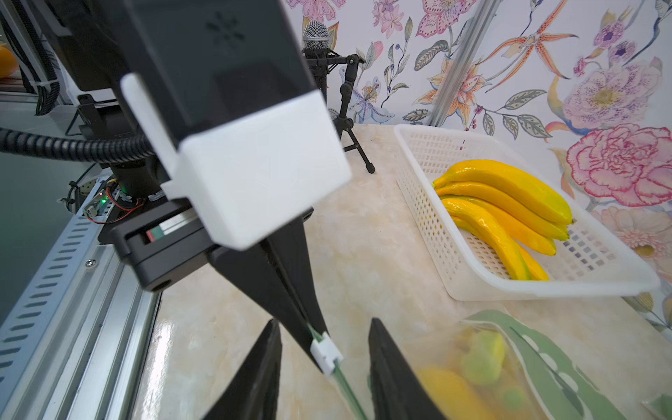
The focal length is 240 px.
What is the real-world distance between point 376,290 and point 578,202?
481 mm

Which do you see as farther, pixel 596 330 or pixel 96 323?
pixel 596 330

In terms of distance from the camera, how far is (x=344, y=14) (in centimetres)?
57.0

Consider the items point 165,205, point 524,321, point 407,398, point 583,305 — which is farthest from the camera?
point 583,305

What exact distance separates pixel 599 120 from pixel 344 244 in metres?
0.54

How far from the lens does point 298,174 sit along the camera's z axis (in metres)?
0.06

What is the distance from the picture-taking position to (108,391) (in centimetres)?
22.2

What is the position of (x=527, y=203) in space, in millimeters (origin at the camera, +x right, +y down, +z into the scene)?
(312, 4, 367)

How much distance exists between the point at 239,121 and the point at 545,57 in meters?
0.74

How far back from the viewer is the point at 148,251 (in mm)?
94

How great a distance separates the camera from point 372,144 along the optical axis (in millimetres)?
645

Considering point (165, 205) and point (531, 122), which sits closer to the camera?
point (165, 205)

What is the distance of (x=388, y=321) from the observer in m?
0.31

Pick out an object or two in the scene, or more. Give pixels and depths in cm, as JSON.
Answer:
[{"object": "basket", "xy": [545, 291], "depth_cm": 25.4}, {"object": "bananas", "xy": [509, 185], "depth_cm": 38.4}]

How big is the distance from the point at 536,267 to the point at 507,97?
0.44m

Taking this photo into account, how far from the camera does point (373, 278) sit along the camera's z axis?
13.81 inches

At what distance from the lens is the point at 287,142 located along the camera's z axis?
0.06 m

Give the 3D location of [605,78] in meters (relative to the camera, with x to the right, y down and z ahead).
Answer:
(0.518, -0.212, 0.436)
